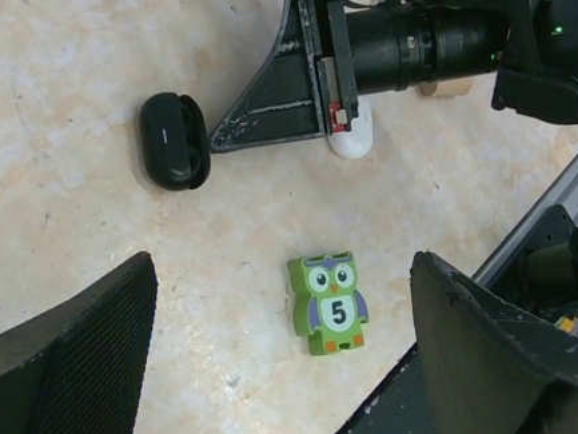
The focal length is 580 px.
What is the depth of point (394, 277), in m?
0.47
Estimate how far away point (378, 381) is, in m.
0.44
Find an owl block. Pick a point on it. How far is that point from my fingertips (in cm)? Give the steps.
Where the fingertips would meet: pixel (284, 267), depth ≈ 14.9 cm
Owl block: pixel (331, 313), depth ≈ 40.9 cm
Ahead = object depth - fingertip depth = 40.9 - 14.9 = 26.0 cm
Right of the fingertips ≈ 3.3 cm
Down from the fingertips ≈ 6.6 cm
Total distance = √(ahead² + right² + down²) = √(26.0² + 3.3² + 6.6²) = 27.0 cm
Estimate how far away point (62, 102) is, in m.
0.37
